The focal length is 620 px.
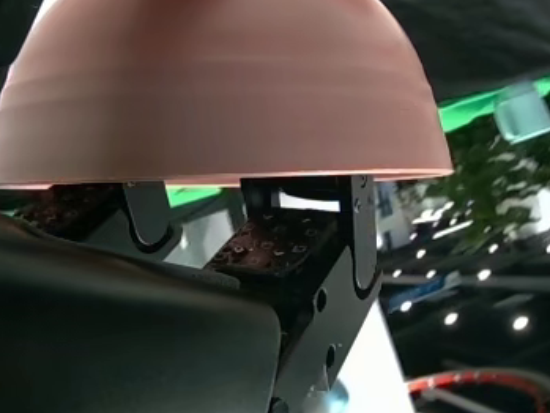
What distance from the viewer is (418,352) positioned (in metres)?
5.265

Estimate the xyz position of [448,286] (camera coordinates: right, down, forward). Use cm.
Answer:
(143.5, 65.2, 519.2)

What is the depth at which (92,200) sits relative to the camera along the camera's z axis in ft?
0.402

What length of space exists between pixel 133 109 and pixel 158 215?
3.0cm

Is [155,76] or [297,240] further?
[297,240]

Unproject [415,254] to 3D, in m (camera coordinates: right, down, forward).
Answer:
(1.165, 0.392, 5.198)

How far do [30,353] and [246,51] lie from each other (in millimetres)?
65

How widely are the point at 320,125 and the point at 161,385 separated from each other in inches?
2.15

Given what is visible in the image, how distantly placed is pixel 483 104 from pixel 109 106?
1032mm

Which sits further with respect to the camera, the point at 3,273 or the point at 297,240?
the point at 297,240

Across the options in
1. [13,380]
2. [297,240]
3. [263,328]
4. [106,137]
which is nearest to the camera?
[13,380]

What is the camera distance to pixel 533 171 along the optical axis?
4.017m

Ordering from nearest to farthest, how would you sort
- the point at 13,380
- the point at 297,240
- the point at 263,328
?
the point at 13,380, the point at 263,328, the point at 297,240

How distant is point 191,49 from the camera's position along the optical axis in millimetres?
108

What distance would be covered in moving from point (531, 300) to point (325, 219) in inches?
208.84

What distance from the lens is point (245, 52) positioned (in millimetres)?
108

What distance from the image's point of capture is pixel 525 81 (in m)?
1.022

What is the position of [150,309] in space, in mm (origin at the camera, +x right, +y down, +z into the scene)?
(-14, 12, 74)

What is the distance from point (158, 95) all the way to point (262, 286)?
42mm

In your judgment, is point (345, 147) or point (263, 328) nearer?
point (263, 328)

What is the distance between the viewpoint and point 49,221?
0.394 ft

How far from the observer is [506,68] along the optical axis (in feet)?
3.263

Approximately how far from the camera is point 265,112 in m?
0.107
